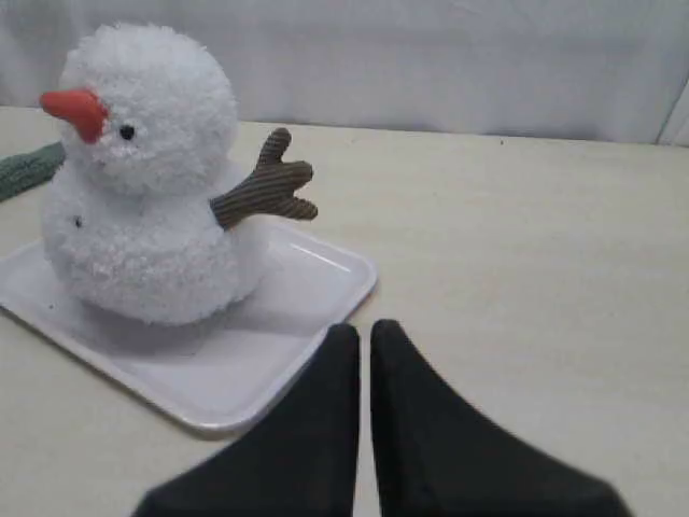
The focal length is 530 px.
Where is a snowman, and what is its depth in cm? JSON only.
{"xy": [141, 183], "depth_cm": 31.6}
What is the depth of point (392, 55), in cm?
64.0
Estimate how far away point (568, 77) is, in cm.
63.9
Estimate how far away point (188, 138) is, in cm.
31.0
